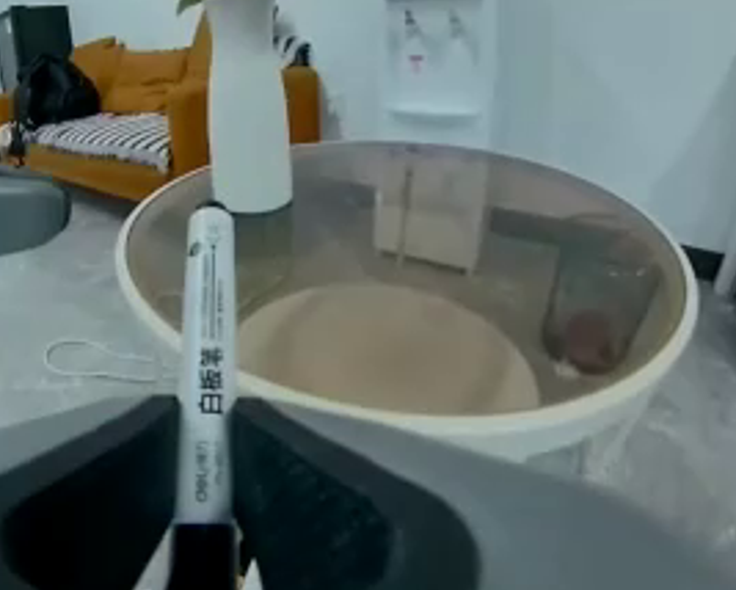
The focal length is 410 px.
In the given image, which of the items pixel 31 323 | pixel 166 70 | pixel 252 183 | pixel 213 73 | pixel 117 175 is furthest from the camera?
pixel 166 70

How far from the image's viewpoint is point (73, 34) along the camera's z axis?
1818 mm

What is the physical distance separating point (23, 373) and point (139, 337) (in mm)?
290

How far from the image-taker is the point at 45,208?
121mm

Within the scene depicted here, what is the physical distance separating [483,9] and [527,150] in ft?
1.718

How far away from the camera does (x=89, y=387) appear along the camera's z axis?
76.0 cm

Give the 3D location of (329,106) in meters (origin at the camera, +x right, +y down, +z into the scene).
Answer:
(-0.115, -0.710, 1.496)

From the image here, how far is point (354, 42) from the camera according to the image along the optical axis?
132.8cm

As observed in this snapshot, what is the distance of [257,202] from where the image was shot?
1.478 feet

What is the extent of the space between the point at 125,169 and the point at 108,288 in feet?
1.305

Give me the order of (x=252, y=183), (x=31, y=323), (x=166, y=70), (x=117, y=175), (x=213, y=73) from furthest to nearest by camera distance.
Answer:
(x=166, y=70), (x=117, y=175), (x=31, y=323), (x=252, y=183), (x=213, y=73)

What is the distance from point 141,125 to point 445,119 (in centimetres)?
103.3

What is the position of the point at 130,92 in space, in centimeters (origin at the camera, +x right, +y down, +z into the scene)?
(-102.6, -89.9, 149.9)

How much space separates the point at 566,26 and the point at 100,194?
2.039 m

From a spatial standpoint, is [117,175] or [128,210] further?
[128,210]

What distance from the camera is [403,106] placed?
1073 millimetres

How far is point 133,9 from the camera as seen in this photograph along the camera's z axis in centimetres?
157.0

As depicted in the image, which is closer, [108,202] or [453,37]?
[453,37]

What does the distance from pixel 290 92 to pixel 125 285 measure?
123.7 centimetres

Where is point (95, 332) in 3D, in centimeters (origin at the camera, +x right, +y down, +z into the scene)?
(-66.0, 12.5, 90.3)

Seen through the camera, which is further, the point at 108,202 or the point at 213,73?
the point at 108,202

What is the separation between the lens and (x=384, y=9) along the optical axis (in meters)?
0.948

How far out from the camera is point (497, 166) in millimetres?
645
